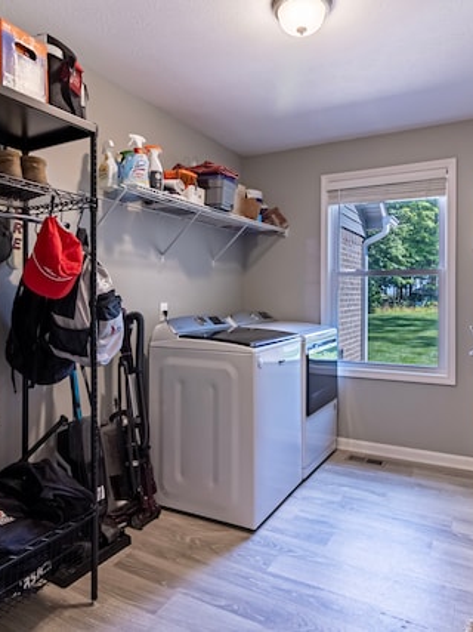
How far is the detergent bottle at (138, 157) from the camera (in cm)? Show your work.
Edge pixels: (140, 135), (137, 186)
Actual span ≈ 24.8 cm
Span in pixels = √((140 − 137)² + (186 − 135)²) = 51 px
Focal length ≈ 440 px
Distance = focal length × actual span / span in pixels = 440 × 24.8 / 51 = 214.0 cm
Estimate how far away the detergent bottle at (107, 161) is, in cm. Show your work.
Edge pixels: (108, 139), (108, 190)
Actual span ≈ 25.1 cm
Span in pixels = 190 − 139 = 51 px
Distance = focal length × actual span / span in pixels = 440 × 25.1 / 51 = 216.5 cm
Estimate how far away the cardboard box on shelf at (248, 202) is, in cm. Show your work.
Edge pixels: (252, 188), (244, 217)
Actual span ≈ 21.3 cm
Span in pixels = √((252 − 244)² + (217 − 188)²) = 30 px
Distance = focal length × actual span / span in pixels = 440 × 21.3 / 30 = 312.4 cm
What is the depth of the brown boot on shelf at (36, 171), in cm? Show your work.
Edge pixels: (33, 155), (33, 182)
Actual span ≈ 10.4 cm
Span in pixels = 182 − 155 = 27 px
Distance = focal length × actual span / span in pixels = 440 × 10.4 / 27 = 169.5 cm
